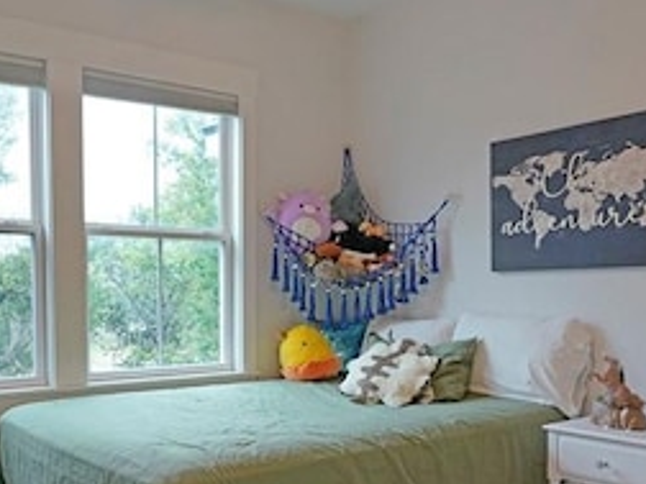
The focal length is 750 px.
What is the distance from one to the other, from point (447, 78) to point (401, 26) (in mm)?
463

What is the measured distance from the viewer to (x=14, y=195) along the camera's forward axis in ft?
10.6

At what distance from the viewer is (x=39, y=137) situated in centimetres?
327

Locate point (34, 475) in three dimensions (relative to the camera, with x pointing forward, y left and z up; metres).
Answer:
(2.47, 1.02, -0.82)

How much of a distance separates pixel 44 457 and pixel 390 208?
2374 millimetres

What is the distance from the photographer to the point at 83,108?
3.39 metres

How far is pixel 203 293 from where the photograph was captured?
3.84 meters

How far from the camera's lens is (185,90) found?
374cm

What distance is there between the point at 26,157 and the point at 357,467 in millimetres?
2038

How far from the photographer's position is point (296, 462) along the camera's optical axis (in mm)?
2117

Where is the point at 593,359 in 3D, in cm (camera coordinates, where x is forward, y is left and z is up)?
(320, -112, -51)

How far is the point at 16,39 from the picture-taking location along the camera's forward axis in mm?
3188

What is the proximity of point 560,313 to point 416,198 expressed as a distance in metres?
1.02

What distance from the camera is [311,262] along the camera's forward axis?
396 cm

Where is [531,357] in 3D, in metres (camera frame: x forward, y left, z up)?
(3.16, -0.86, -0.50)

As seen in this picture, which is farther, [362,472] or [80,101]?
[80,101]

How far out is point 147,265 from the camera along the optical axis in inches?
143

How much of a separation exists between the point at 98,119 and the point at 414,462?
2158 mm

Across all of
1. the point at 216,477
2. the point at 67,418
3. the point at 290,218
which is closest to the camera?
the point at 216,477

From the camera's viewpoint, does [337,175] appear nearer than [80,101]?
No

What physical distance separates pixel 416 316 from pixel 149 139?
5.38 ft

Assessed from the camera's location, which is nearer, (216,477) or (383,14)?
(216,477)

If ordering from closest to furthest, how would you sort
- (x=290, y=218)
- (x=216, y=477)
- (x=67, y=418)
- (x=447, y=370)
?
1. (x=216, y=477)
2. (x=67, y=418)
3. (x=447, y=370)
4. (x=290, y=218)
